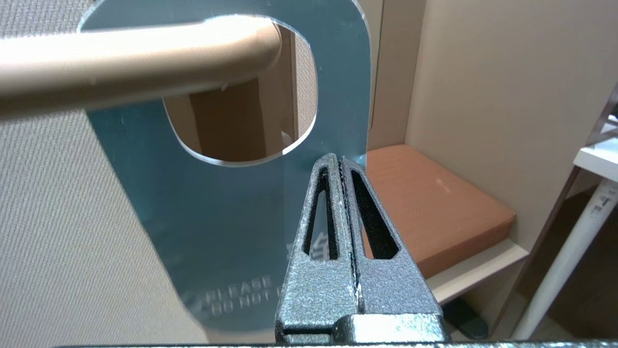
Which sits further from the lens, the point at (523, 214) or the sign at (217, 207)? The point at (523, 214)
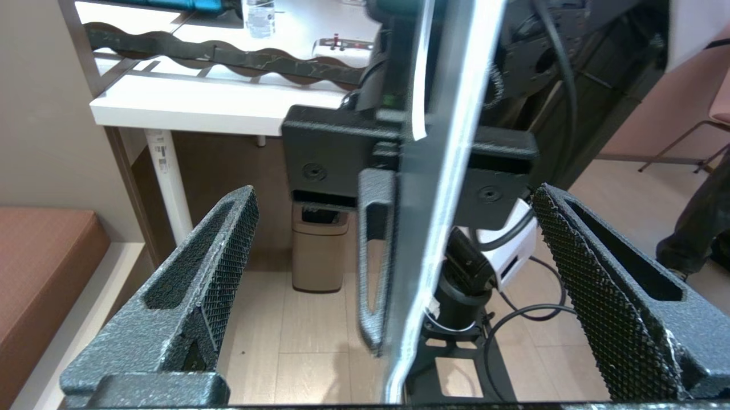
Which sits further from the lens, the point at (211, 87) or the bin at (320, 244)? The bin at (320, 244)
